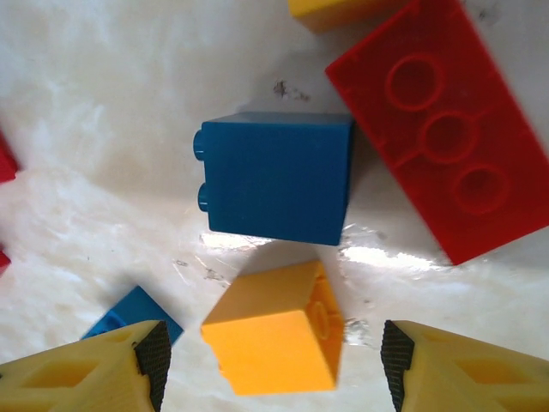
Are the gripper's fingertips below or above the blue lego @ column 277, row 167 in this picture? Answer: below
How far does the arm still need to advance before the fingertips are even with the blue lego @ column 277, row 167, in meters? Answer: approximately 0.014 m
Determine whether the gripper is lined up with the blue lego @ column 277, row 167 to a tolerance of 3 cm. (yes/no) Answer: no
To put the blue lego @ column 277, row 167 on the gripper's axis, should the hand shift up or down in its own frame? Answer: up
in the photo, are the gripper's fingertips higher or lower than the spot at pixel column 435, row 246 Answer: lower
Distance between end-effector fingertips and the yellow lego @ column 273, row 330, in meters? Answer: approximately 0.012 m
